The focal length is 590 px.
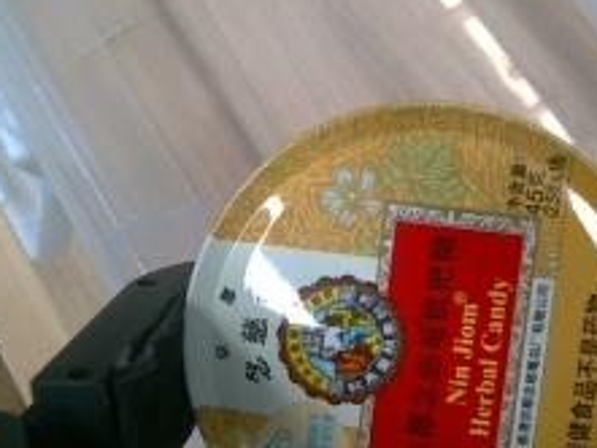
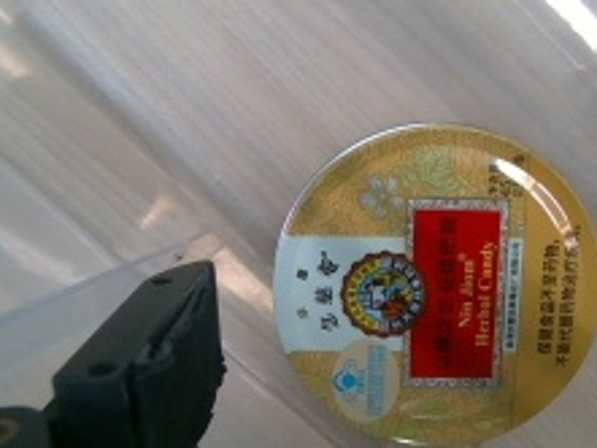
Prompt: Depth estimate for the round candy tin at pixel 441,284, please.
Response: ~120 millimeters

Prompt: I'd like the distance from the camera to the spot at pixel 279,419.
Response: ~154 millimeters

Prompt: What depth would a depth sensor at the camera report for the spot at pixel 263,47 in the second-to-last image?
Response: ~249 millimeters

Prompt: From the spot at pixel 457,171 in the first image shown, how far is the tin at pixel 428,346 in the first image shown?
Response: ~24 millimeters

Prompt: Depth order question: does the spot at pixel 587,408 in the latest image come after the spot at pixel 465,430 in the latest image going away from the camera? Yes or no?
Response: yes

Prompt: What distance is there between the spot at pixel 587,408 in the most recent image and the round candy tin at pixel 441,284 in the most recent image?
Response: ~63 millimeters

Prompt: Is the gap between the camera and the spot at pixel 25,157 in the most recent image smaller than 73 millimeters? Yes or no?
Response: no

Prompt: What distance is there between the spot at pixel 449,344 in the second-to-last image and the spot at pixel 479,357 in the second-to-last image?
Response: ~4 millimeters

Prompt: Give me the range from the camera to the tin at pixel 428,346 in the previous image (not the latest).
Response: ~77 millimeters

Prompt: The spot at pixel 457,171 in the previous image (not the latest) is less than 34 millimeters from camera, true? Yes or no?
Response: no

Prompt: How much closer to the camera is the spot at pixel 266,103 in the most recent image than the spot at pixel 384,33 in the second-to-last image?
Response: 94 millimeters

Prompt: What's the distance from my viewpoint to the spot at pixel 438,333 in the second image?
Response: ~121 millimeters

